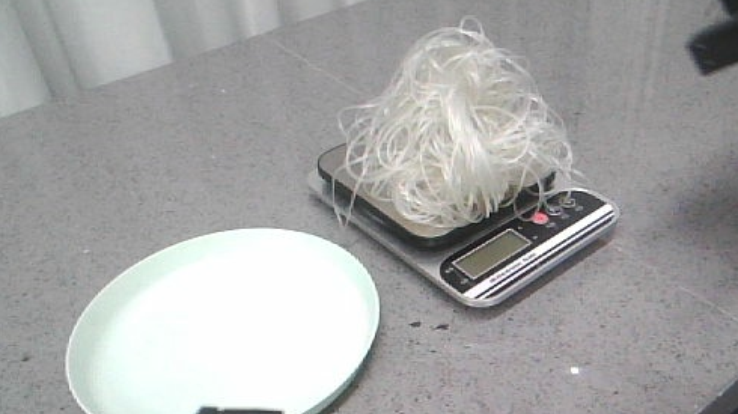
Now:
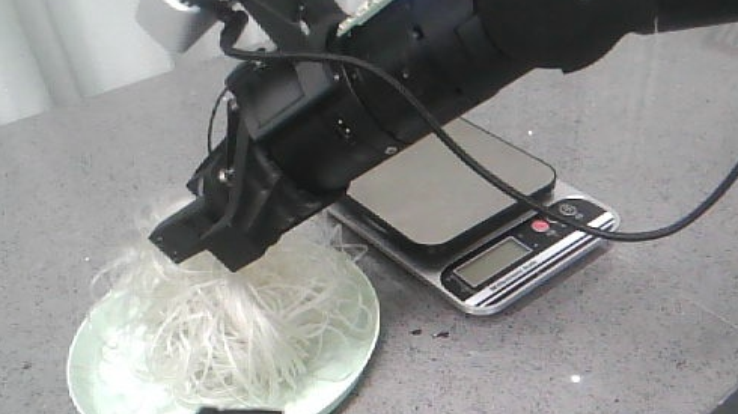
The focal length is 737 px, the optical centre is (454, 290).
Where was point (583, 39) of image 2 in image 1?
moved
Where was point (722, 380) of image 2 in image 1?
[721, 371]
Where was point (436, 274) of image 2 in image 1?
[435, 267]
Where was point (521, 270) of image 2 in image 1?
[521, 262]
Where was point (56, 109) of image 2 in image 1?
[54, 101]
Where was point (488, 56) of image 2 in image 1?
moved
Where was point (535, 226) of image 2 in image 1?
[535, 218]
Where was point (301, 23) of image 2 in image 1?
moved
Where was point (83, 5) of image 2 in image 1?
out of view
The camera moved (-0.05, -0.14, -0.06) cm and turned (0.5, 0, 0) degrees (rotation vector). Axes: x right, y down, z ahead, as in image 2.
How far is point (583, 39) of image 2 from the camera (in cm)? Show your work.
In image 1: it moved, so can't triangulate
Estimated depth ≈ 28.9 cm
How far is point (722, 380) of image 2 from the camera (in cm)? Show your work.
In image 1: (721, 371)
Lens distortion: small
Corrected for the turn = (721, 371) rotated by (-0.5, 0, 0) degrees = (721, 378)
Disparity in y = 378 − 380 = -2 px, too small to triangulate
Estimated depth ≈ 43.4 cm
